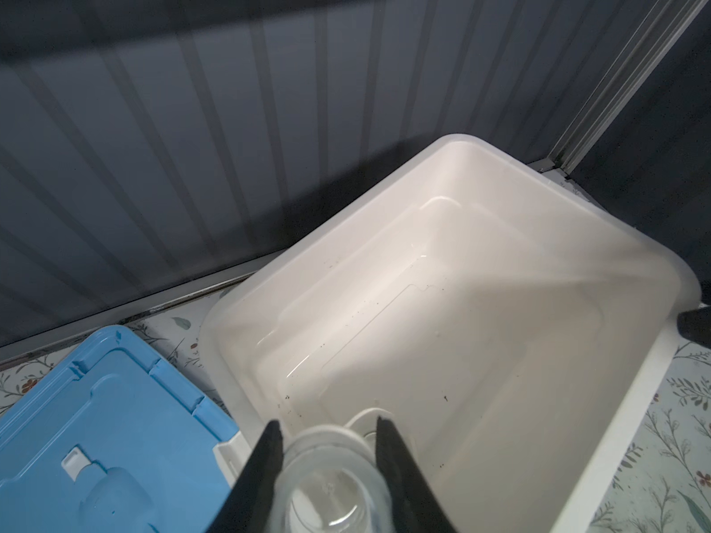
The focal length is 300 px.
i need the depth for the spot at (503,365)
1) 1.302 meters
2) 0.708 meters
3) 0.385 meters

3) 0.385 meters

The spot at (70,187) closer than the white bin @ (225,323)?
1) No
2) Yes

1) No

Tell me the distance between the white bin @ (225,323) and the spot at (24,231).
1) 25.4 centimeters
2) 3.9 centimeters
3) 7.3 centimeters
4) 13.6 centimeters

1) 25.4 centimeters

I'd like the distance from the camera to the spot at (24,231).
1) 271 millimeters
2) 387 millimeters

1) 271 millimeters

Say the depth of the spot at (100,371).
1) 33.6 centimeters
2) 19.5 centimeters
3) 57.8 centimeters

1) 33.6 centimeters

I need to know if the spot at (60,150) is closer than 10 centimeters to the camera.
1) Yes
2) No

2) No

